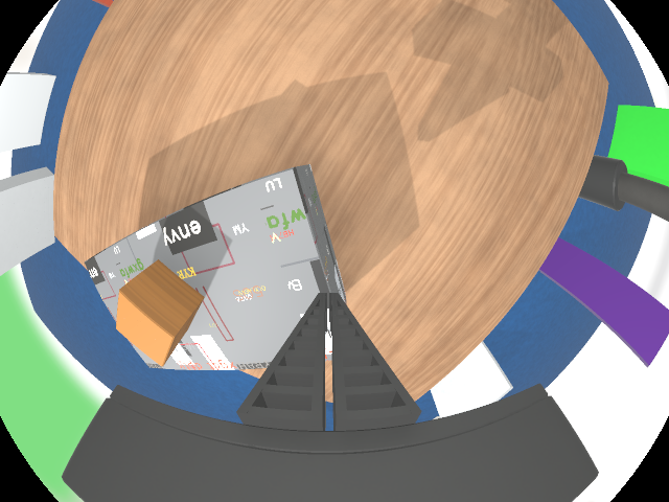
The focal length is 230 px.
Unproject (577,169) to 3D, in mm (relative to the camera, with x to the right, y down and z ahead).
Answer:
(326, -109, 173)

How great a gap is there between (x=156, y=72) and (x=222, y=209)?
0.205 meters

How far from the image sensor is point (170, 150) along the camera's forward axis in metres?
0.172

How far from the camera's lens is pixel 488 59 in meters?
0.137

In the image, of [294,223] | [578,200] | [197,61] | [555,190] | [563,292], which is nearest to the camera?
[294,223]

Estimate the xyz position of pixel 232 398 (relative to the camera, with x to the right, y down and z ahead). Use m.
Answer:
(-0.992, 1.439, 1.788)

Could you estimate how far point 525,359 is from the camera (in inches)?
67.57

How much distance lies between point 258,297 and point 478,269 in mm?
225

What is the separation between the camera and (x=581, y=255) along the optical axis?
2.978 feet

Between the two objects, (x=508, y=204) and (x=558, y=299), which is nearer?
(x=508, y=204)

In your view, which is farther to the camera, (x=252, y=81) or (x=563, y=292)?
(x=563, y=292)

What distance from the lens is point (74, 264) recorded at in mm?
1232

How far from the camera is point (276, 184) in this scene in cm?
10.7

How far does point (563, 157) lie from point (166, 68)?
0.460 metres

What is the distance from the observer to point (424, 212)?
0.658ft

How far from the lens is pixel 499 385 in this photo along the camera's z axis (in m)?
0.988

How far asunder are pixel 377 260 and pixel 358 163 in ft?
0.301
